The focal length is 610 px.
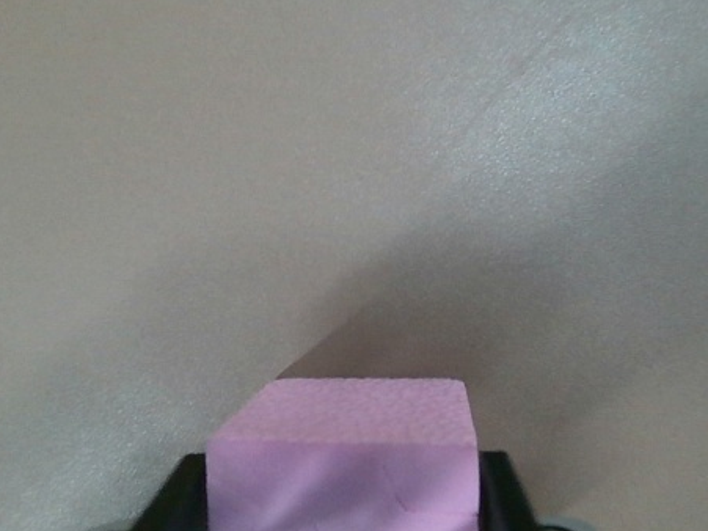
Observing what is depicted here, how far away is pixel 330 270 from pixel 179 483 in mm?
77

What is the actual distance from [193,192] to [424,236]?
75 mm

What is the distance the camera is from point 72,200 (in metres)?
0.201

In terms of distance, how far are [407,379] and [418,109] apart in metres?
0.084

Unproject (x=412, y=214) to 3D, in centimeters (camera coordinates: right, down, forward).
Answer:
(1.8, -1.6, 18.8)

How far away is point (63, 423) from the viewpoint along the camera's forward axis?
206 millimetres

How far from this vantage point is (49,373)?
0.675 ft

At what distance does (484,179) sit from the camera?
185mm

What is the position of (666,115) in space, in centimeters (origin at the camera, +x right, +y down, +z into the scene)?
(9.4, -4.5, 17.7)

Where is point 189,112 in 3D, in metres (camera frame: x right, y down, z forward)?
(-0.052, -0.049, 0.195)

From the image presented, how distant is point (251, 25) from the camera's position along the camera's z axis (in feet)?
0.625

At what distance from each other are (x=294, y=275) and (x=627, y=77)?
119mm

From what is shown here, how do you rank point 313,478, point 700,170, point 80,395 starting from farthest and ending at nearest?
point 80,395
point 700,170
point 313,478

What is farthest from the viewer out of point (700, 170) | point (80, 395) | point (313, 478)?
point (80, 395)

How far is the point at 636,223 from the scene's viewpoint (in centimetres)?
18.0

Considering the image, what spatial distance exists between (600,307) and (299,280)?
9.4cm

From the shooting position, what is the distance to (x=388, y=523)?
0.134 metres

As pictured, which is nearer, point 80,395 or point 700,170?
point 700,170

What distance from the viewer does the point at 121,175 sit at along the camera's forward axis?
0.199 meters

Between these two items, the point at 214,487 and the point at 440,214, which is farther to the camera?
the point at 440,214

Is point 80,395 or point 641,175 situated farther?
point 80,395

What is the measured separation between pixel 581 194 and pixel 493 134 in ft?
0.106

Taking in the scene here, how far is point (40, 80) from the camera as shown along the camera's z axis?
7.88 inches
